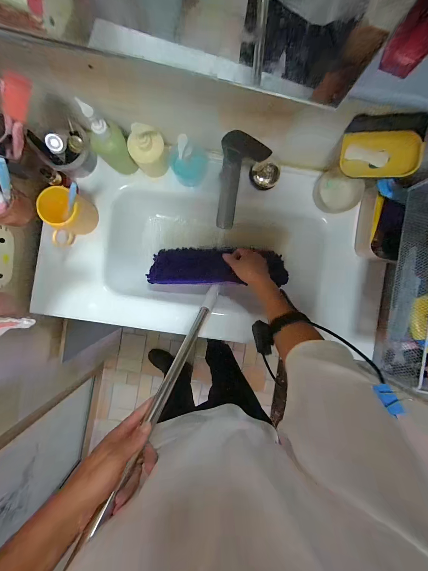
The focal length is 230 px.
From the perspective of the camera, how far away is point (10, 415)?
2.097ft

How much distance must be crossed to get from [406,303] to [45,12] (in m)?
0.888

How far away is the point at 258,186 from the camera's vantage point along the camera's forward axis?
0.579m

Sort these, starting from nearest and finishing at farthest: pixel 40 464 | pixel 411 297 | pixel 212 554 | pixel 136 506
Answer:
pixel 212 554 < pixel 136 506 < pixel 411 297 < pixel 40 464

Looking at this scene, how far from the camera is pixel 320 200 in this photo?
0.582m

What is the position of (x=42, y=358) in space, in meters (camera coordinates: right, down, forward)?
(-0.536, 0.227, 0.721)

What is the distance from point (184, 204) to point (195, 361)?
103.2 cm

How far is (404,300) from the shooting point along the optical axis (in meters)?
0.419

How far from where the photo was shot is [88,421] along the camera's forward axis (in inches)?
52.32

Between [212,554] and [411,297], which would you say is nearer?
[212,554]

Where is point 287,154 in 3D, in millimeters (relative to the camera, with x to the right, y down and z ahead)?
(185, -331, 583)

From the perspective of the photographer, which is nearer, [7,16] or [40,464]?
[7,16]

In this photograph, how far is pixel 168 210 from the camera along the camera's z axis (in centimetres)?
69.4

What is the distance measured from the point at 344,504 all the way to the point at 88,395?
148.9 cm

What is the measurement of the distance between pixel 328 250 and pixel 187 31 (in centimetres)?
164.3

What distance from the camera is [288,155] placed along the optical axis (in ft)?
1.910

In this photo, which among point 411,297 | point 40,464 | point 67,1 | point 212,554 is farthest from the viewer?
point 40,464

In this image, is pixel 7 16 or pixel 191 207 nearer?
pixel 7 16

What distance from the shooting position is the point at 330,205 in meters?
0.571

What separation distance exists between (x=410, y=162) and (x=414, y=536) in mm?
527

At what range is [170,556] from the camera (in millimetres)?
194

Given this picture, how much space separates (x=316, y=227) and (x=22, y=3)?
73.9cm

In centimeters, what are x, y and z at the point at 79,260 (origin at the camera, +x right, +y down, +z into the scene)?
(-34.9, -6.6, 59.7)
